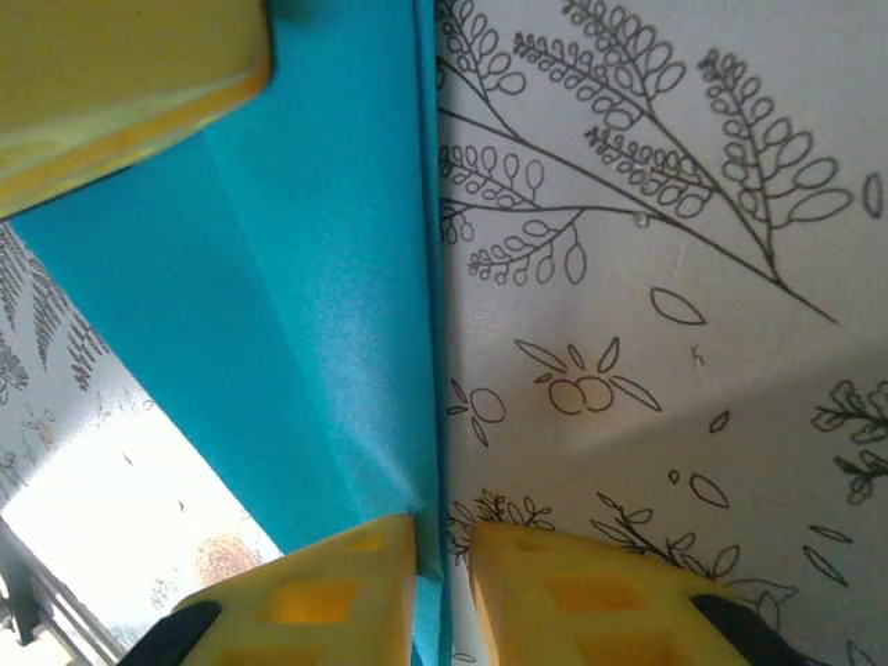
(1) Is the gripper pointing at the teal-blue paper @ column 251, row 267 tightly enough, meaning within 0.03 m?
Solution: No
